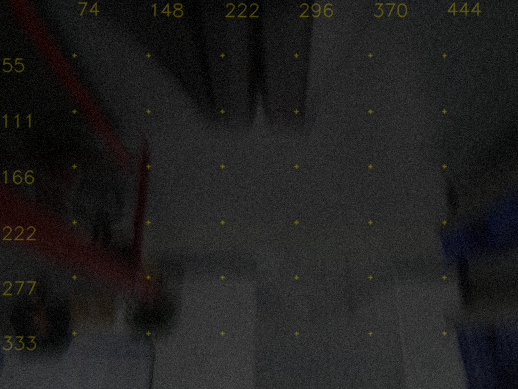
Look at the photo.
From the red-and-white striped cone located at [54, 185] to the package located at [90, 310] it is 0.72 m.
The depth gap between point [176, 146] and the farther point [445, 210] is 0.95 m.
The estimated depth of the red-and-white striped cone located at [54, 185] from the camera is 2.06 m.
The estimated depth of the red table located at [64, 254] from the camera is 1.18 m.
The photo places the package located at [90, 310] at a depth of 1.75 m.
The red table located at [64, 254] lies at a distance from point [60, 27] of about 0.76 m.
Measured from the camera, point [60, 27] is 1.33 m away.
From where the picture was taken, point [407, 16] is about 1.28 m away.
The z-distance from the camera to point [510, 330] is 1.77 m.
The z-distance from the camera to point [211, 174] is 2.47 m.
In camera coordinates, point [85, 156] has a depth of 2.13 m.
